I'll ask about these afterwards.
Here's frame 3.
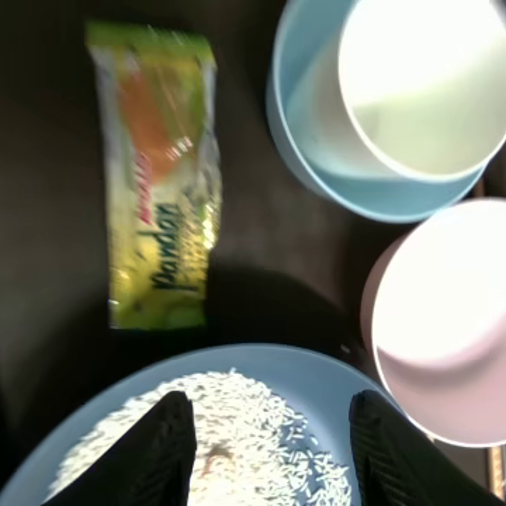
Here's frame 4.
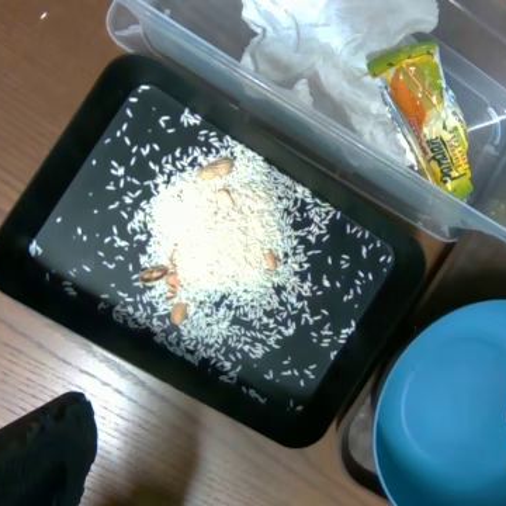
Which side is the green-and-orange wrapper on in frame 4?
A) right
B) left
A
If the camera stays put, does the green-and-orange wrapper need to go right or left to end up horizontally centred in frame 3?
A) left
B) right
B
